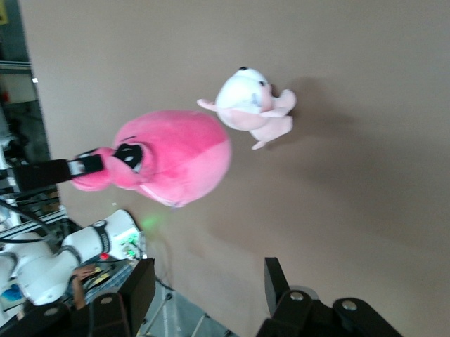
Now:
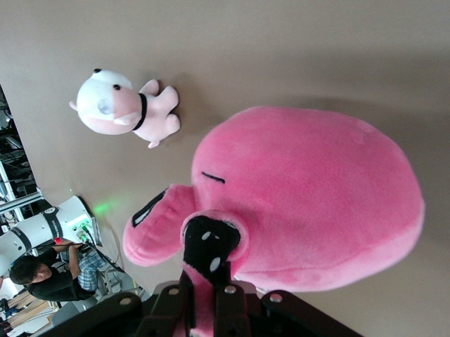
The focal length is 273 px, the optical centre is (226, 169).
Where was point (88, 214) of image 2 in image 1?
[137, 228]
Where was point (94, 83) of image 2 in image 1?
[243, 78]
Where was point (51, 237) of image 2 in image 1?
[100, 252]
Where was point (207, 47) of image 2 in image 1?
[340, 52]
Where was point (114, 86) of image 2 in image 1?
[260, 83]
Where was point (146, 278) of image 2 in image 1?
[204, 293]
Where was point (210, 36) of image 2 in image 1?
[346, 42]
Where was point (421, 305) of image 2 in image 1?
out of view
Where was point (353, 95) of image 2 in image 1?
out of view
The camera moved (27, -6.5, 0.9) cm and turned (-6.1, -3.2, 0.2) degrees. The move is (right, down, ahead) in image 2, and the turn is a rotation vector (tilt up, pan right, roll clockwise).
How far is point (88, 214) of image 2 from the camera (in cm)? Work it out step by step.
Same point in image 1: (137, 228)
Lens distortion: small
Without the rotation = (137, 228) rotated by (6.1, 3.2, -0.2) degrees = (155, 198)
Disparity in x = 155 - 88 = 67 px
Pixels from centre = 155 - 226 = -71 px
Depth = (focal length × move right - pixels from centre × move ahead) / disparity = (273 × 27 - (-71) × 0.9) / 67 = (7371 - (-63.9)) / 67 = 7434.9 / 67 = 111.0 cm
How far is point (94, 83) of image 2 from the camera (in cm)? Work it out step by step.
Same point in image 1: (243, 78)
Lens distortion: small
Without the rotation = (243, 78) rotated by (6.1, 3.2, -0.2) degrees = (259, 44)
Disparity in x = 259 - 94 = 165 px
Pixels from centre = 259 - 226 = 33 px
Depth = (focal length × move right - pixels from centre × move ahead) / disparity = (273 × 27 - 33 × 0.9) / 165 = (7371 - 29.7) / 165 = 7341.3 / 165 = 44.5 cm
